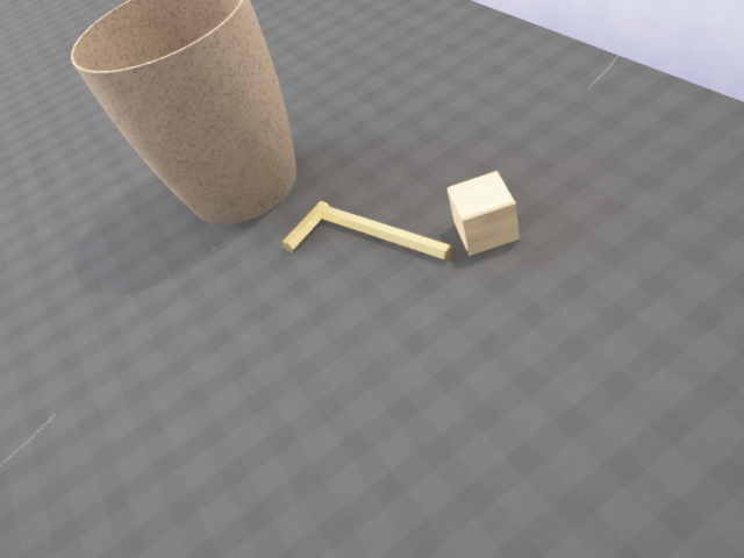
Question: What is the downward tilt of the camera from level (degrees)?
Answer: Roughly 46 deg.

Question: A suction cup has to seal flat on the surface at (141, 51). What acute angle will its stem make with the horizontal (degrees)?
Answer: Roughly 2 deg.

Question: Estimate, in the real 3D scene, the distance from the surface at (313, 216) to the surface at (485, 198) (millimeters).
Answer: Roughly 93 millimetres.

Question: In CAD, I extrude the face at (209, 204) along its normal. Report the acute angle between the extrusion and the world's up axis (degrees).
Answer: Roughly 79 deg.

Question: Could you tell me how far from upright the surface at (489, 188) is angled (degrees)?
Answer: Roughly 90 deg.

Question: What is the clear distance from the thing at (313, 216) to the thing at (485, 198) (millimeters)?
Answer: Roughly 6 millimetres.

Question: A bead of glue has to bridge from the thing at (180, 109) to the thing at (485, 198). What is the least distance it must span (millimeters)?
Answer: Roughly 96 millimetres.

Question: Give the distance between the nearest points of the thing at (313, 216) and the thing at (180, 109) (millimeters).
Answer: Roughly 27 millimetres.

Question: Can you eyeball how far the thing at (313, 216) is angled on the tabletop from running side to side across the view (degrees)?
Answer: Roughly 36 deg.

